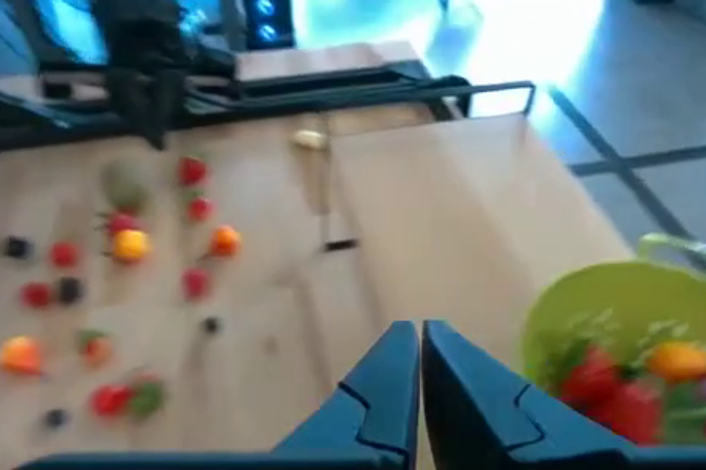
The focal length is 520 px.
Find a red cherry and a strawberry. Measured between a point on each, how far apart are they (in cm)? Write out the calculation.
Red cherry: pixel (62, 250), depth ≈ 52.6 cm
Strawberry: pixel (593, 381), depth ≈ 26.3 cm
Difference in the image plane ≈ 43.9 cm
Depth difference = 52.6 - 26.3 = 26.3 cm
Straight-line distance = sqrt(difference in the image plane^2 + depth difference^2) = sqrt(43.9^2 + 26.3^2) = 51.2 cm
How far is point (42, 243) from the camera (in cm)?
55.3
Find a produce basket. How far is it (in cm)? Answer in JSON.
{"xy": [625, 304], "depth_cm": 28.9}
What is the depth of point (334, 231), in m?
0.582
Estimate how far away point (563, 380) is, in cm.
27.2
